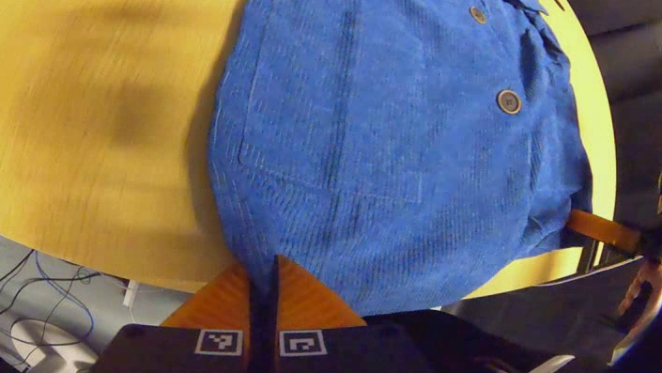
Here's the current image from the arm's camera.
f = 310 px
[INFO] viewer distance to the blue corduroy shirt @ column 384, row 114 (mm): 186
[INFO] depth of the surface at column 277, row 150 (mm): 156
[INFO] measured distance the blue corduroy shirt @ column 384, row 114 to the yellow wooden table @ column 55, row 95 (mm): 212
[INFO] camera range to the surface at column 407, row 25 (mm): 204
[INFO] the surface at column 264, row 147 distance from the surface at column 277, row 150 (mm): 7
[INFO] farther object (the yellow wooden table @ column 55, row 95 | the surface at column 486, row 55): surface at column 486, row 55
